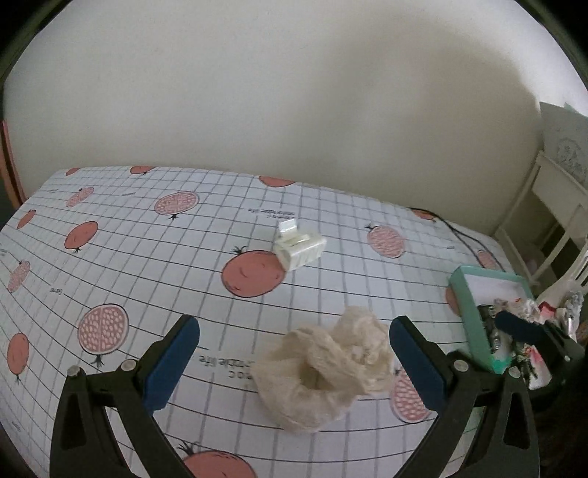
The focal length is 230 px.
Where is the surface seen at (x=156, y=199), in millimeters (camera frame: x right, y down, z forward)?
(-222, -84, 313)

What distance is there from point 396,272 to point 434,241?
13.6cm

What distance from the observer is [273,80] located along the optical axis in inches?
12.37

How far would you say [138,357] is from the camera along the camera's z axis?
0.517ft

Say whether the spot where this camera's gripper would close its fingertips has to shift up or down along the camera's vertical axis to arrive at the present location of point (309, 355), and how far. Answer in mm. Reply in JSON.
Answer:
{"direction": "down", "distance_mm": 40}

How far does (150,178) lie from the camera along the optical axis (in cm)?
35.3

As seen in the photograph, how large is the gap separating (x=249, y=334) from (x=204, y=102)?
1.349 ft

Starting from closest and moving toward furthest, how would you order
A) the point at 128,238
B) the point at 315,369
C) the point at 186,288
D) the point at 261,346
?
1. the point at 315,369
2. the point at 261,346
3. the point at 186,288
4. the point at 128,238

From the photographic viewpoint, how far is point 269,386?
136mm

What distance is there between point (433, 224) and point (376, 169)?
6.31 inches

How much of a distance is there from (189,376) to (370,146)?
45.9 centimetres

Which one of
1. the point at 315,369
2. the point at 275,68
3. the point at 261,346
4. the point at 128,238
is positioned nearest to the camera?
the point at 315,369

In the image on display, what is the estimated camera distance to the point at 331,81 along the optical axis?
30.9cm

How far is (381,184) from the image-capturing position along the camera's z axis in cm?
44.6

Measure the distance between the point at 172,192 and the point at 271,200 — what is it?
6.72 inches

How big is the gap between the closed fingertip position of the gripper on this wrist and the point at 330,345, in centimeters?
4.9

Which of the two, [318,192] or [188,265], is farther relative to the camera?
[318,192]

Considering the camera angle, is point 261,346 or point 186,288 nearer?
point 261,346

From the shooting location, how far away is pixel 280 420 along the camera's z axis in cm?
12.6

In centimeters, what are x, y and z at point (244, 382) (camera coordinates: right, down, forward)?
(-4.1, 11.0, 16.5)

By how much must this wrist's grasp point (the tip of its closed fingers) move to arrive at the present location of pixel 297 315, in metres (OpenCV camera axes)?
(0.004, 0.028, 0.087)

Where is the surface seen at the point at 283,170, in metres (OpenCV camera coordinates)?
(-0.019, -0.166, 0.444)

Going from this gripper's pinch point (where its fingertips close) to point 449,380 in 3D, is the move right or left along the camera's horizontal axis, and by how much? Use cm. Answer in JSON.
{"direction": "right", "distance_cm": 5.3}

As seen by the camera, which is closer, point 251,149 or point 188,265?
point 188,265

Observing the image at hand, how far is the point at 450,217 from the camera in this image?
1.553 ft

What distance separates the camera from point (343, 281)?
25.6 cm

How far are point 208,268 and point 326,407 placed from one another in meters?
0.186
